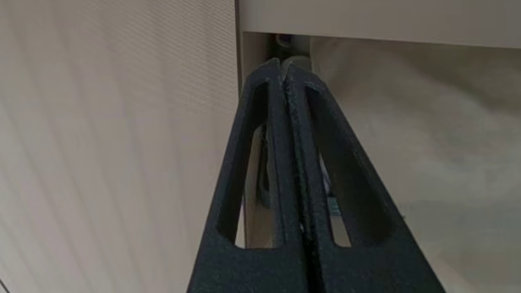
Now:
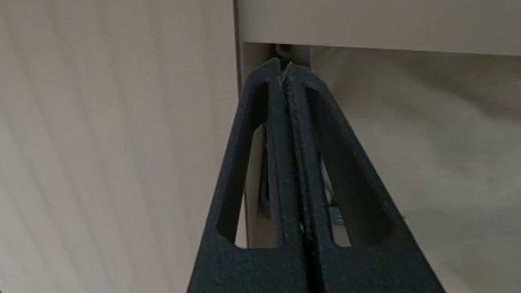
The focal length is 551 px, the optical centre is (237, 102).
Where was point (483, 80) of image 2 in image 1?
[482, 73]
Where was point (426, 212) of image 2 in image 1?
[423, 203]
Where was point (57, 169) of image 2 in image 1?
[55, 157]
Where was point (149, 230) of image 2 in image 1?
[147, 218]
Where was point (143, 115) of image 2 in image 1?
[142, 103]
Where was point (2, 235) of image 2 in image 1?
[0, 222]
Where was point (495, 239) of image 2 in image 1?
[491, 231]
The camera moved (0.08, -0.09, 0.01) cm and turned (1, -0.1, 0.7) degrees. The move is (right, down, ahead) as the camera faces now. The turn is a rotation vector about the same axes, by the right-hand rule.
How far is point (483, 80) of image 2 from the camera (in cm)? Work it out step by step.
Same point in image 1: (482, 73)
Lens distortion: small
Without the rotation = (482, 73) rotated by (-1, 0.1, -0.7) degrees = (483, 80)
Shift in x = 483 − 483 = 0 px, too small to triangulate
Estimated depth ≈ 70.1 cm
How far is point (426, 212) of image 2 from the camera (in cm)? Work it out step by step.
Same point in image 1: (423, 203)
Lens distortion: small
Without the rotation = (423, 203) rotated by (-1, 0.1, -0.7) degrees = (426, 211)
Shift in y = 211 − 212 = -1 px, too small to triangulate
Estimated depth ≈ 71.4 cm
